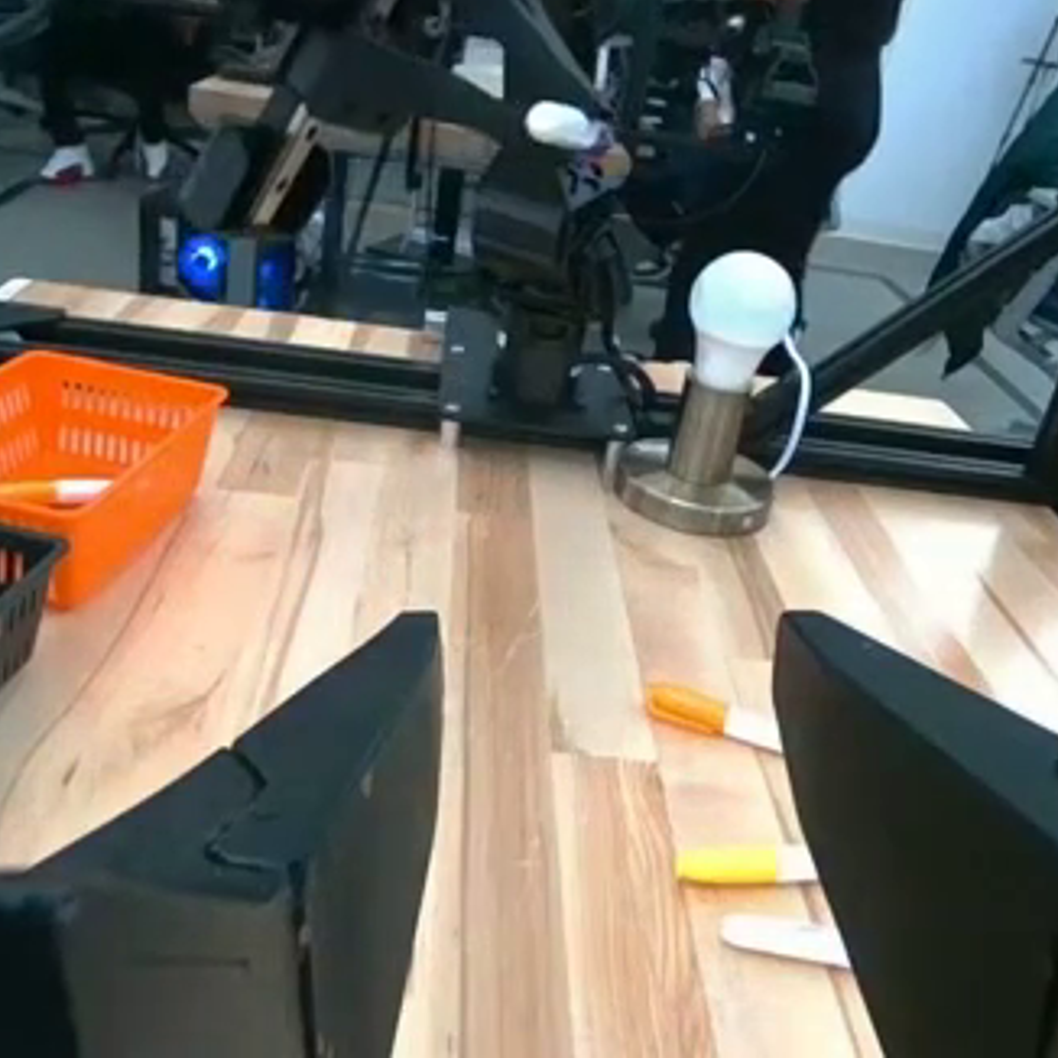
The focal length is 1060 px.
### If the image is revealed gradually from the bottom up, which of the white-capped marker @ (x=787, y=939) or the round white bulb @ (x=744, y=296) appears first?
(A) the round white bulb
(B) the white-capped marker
B

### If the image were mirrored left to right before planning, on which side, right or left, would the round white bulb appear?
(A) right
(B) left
B

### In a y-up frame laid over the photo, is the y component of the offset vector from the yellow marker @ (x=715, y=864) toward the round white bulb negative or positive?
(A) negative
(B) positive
B

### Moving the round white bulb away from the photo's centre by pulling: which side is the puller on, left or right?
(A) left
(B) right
B

